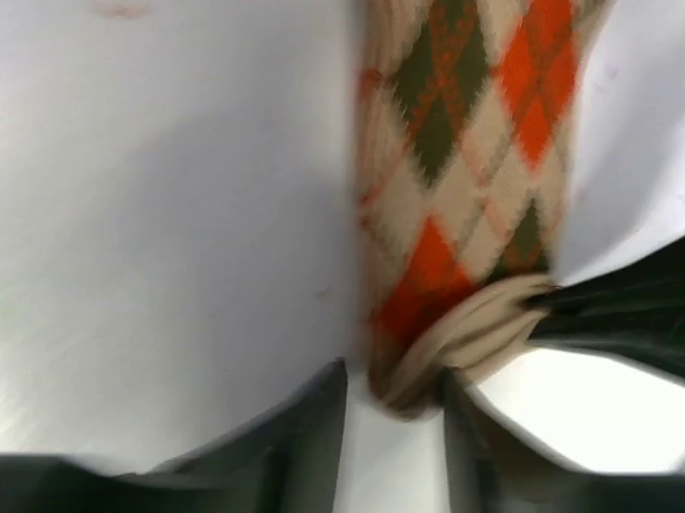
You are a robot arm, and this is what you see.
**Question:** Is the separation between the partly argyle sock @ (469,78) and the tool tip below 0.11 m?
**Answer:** Yes

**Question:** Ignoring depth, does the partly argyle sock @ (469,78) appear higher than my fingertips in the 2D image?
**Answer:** Yes

